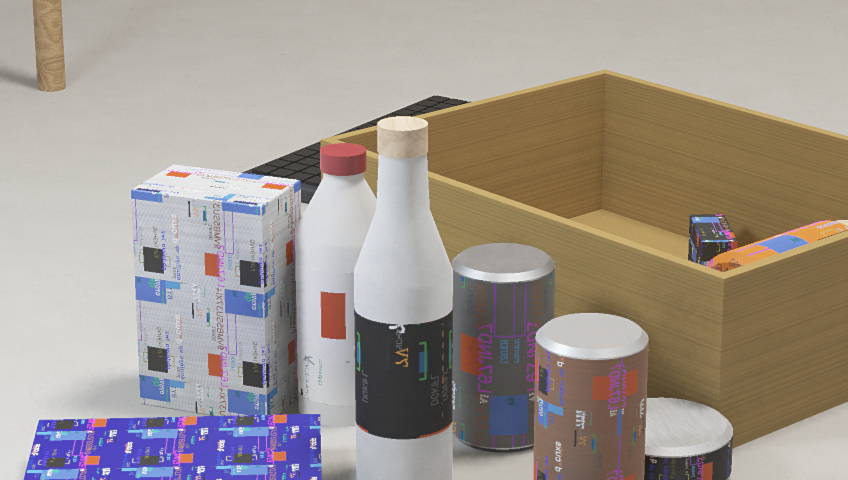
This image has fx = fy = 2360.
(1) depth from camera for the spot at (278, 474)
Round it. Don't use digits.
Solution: one hundred forty-two centimetres
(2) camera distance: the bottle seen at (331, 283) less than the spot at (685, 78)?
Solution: yep
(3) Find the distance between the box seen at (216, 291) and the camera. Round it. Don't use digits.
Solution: one hundred fifty-three centimetres
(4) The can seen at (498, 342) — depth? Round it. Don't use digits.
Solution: one hundred forty-eight centimetres
